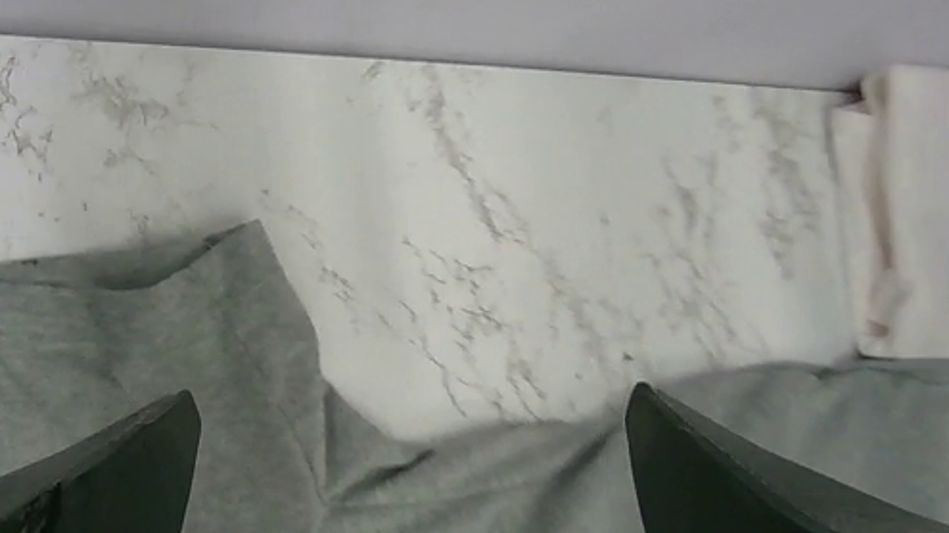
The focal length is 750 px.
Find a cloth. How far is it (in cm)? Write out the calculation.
Position in the image: (928, 146)
Endpoints: (925, 68), (925, 355)
Size in pixels = 355 - 68 = 287 px
True size ≈ 19.9 cm
Distance = focal length · true size / size in pixels = 750 · 19.9 / 287 = 52.0 cm
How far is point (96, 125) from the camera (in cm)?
33.4
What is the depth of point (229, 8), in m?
0.335
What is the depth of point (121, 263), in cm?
33.1
